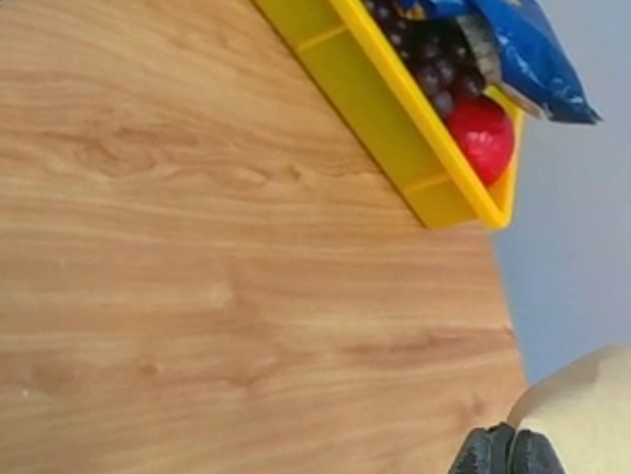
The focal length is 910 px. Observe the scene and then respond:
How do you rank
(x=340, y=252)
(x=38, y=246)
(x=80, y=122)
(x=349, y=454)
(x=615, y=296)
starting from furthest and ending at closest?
(x=615, y=296)
(x=340, y=252)
(x=349, y=454)
(x=80, y=122)
(x=38, y=246)

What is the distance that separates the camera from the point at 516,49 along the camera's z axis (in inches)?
22.91

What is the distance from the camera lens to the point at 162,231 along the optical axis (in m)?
0.46

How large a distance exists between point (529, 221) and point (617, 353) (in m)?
0.63

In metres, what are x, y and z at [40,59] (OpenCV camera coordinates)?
(-0.114, -0.074, 0.436)

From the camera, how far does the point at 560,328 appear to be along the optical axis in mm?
795

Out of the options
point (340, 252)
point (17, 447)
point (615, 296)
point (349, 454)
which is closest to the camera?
point (17, 447)

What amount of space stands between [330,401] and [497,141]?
9.56 inches

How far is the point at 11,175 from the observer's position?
0.40 meters

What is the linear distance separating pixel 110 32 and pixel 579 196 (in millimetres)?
459

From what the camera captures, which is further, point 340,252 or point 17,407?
point 340,252

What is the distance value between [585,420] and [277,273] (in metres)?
0.36

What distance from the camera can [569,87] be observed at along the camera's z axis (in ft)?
1.93

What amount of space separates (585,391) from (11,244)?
0.896ft

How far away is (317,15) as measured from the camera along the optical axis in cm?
57.1

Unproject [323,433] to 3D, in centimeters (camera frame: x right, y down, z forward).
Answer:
(0.5, 10.9, 50.7)

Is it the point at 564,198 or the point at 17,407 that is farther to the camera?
the point at 564,198

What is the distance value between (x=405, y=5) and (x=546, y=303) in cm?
33.2

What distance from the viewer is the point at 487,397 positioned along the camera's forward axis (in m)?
0.68

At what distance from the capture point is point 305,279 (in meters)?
0.54

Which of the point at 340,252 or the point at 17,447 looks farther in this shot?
the point at 340,252

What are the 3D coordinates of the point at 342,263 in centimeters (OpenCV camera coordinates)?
(1.9, 1.7, 57.8)

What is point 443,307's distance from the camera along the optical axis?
0.67 meters
